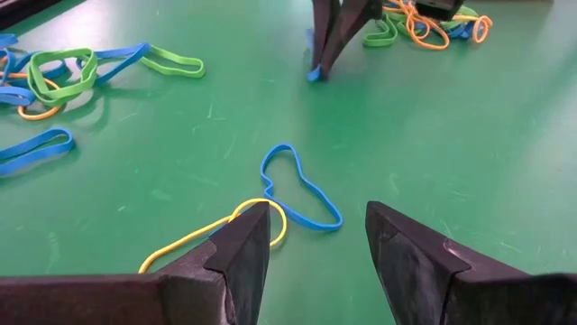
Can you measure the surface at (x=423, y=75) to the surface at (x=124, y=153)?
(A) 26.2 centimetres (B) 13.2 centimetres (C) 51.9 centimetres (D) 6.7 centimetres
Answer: (A)
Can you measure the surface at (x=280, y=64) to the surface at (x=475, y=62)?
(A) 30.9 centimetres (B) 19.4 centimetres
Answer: (B)
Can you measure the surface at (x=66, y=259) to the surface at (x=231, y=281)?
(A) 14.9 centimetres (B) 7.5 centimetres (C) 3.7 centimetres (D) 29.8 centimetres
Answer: (A)
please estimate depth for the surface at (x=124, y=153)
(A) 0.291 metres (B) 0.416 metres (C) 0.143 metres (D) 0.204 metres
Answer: (D)
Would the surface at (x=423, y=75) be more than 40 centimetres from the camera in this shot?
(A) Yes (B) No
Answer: (B)
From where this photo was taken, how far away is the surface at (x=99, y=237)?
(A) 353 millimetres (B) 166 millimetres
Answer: (B)
